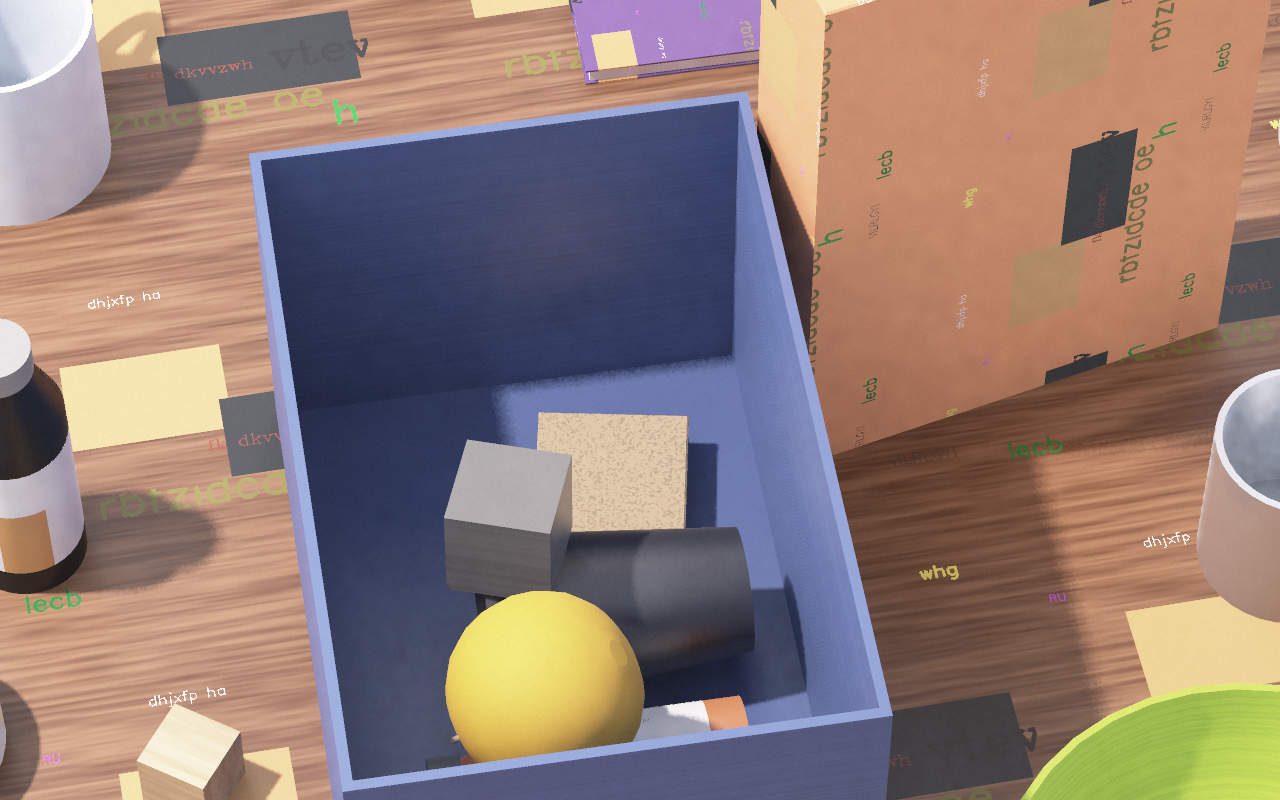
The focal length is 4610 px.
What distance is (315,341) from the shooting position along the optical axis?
191.8cm

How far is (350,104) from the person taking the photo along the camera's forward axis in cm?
206.0

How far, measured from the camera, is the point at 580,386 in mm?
1962

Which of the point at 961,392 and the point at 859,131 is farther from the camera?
the point at 961,392

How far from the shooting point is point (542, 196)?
6.123 feet

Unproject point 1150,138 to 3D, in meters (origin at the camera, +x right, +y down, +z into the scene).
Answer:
(0.206, -0.105, 1.856)

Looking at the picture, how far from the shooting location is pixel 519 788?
166.2 centimetres

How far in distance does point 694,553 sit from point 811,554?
57 millimetres

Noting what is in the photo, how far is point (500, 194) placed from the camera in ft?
6.106

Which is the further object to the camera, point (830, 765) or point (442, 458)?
point (442, 458)

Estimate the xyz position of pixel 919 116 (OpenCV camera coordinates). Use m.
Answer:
(0.108, -0.110, 1.783)

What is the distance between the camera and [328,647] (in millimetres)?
1682

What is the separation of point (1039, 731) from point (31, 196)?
0.502 metres

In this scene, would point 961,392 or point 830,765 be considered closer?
point 830,765

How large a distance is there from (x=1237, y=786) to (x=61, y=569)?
0.488 m

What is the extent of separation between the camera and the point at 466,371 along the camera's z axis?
195.1 cm

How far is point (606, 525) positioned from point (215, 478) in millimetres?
172

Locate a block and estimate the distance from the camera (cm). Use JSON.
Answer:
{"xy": [508, 520], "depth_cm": 177.9}
